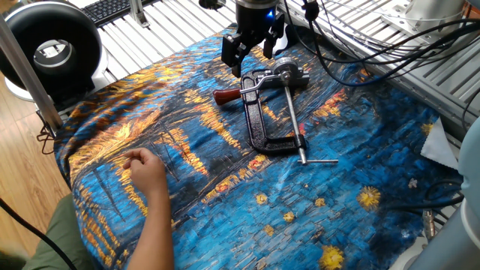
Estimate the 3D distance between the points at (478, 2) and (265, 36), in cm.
39.2
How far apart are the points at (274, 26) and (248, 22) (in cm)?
11.1
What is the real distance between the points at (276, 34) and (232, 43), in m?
0.133
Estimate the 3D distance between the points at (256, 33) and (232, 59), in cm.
6.8
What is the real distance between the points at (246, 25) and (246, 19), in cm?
1.4
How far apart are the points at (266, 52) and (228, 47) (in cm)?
13.0
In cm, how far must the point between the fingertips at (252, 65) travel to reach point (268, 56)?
4.4
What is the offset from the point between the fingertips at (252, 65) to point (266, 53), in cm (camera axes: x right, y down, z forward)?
3.2, -2.9, 1.2
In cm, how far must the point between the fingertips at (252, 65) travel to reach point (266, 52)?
4.5
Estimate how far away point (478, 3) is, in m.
0.355
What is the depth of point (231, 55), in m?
0.660
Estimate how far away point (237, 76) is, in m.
0.723
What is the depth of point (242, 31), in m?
0.649
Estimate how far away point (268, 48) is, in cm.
74.5
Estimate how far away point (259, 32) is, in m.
0.677
